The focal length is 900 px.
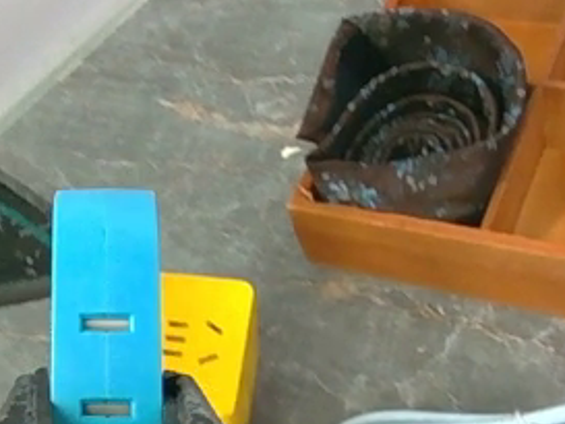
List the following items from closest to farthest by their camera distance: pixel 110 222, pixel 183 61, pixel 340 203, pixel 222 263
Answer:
pixel 110 222 < pixel 340 203 < pixel 222 263 < pixel 183 61

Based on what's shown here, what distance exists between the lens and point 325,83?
1.400 ft

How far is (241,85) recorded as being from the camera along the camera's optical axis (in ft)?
1.809

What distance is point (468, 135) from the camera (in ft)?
1.432

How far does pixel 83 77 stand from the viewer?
594 millimetres

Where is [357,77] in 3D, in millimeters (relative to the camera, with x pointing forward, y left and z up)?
(438, -33, 62)

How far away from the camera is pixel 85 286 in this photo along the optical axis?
0.129m

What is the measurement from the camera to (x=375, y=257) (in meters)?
0.430

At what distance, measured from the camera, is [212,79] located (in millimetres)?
561

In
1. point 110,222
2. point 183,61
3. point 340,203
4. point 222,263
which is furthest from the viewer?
point 183,61

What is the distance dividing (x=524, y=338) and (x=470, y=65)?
4.91 inches

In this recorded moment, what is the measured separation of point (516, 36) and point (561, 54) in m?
0.067

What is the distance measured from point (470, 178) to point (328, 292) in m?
0.092

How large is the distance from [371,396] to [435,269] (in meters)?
0.064

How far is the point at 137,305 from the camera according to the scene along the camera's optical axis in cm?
13.0

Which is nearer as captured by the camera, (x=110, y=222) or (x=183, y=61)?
(x=110, y=222)

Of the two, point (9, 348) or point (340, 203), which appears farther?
point (9, 348)

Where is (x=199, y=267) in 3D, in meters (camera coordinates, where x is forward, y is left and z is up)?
(0.476, 0.045, -0.030)

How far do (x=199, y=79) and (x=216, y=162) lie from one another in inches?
2.82

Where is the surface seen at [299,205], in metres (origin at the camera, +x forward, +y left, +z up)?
(0.423, -0.006, 0.002)

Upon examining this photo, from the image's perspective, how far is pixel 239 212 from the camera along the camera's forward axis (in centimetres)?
49.3

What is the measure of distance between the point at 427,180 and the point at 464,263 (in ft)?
0.129
